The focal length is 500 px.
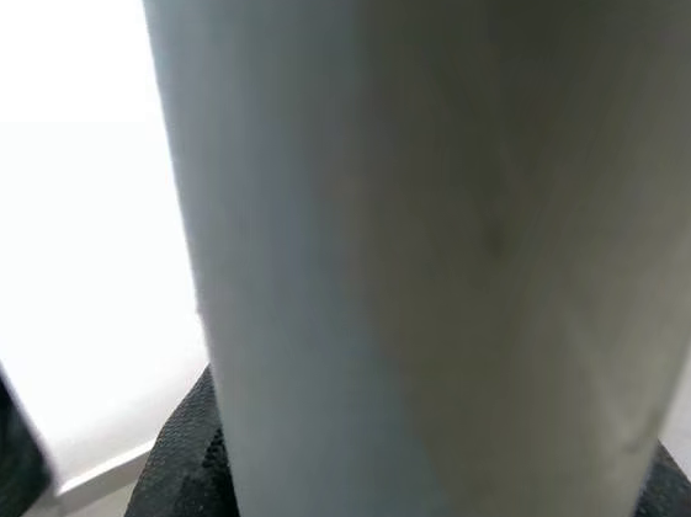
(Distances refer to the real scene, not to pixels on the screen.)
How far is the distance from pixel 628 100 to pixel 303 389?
0.04 meters

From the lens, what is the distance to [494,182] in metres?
0.04

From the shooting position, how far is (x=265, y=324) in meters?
0.05

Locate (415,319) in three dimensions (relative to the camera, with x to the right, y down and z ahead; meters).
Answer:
(0.006, 0.005, 0.041)

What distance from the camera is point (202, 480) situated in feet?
0.20

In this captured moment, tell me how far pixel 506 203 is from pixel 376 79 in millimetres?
13

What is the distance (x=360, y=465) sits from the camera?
0.05 m

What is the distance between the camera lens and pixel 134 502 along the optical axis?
63 millimetres

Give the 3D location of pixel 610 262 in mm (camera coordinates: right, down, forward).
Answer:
(22, 0, 42)

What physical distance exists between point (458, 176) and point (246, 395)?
0.04 m

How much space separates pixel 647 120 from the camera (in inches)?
1.54

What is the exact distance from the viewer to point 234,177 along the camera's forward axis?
0.04 metres

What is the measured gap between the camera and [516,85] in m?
0.03

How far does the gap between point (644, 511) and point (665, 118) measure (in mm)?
50

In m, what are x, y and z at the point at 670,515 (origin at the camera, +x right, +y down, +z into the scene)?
(0.040, 0.032, 0.062)

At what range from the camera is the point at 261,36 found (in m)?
0.04

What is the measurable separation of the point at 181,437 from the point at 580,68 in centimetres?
6.2
